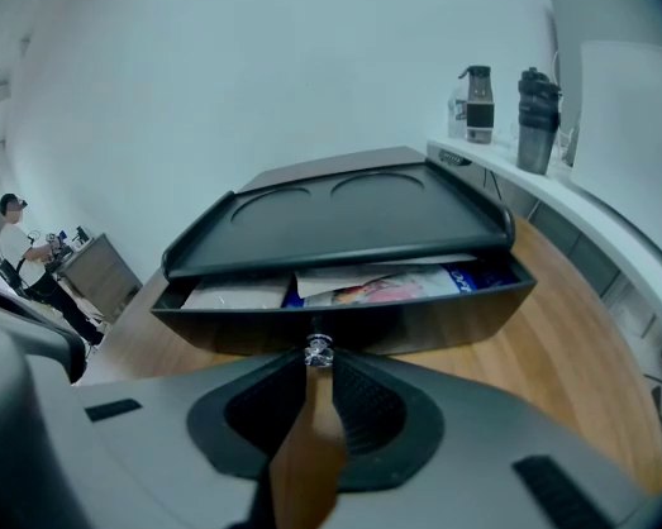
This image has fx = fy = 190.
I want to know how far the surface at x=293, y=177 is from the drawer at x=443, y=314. 54.5 centimeters
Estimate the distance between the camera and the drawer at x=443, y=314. 10.8 centimeters
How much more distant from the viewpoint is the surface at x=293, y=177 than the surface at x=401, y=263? 41.3 centimeters
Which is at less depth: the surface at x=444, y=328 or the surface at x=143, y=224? the surface at x=444, y=328
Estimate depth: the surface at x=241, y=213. 17.7 centimeters
